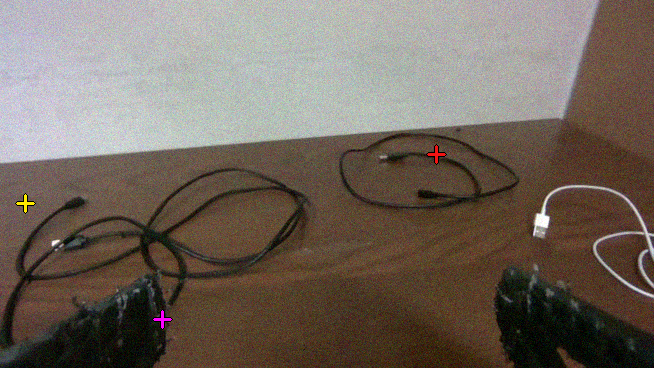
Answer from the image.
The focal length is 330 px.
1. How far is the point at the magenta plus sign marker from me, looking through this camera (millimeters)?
94 mm.
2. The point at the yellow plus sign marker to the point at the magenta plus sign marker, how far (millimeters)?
522 mm.
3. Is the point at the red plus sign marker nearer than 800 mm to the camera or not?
Yes.
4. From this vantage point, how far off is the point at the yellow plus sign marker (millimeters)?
461 mm.
